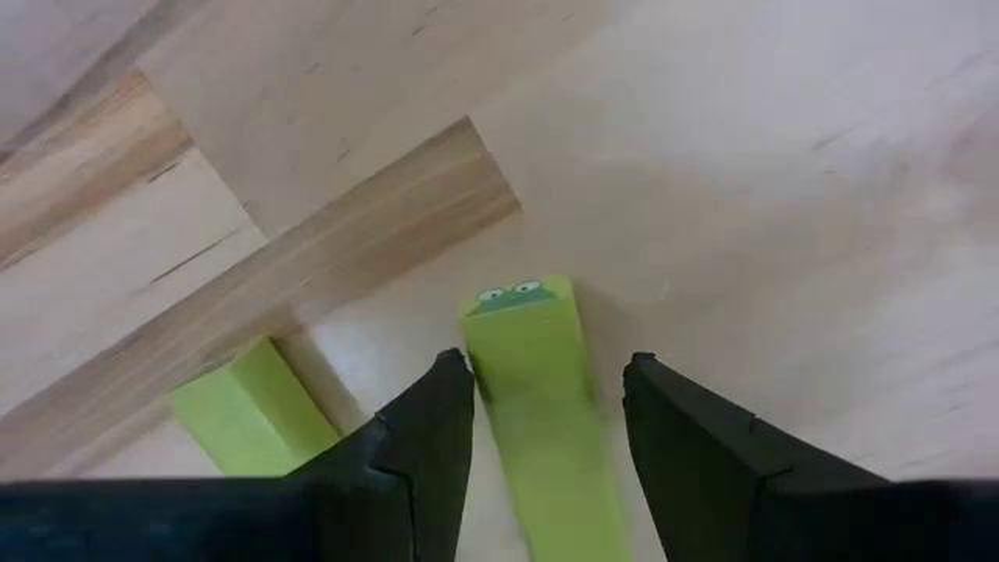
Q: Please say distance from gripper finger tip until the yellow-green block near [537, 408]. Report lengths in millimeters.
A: 8
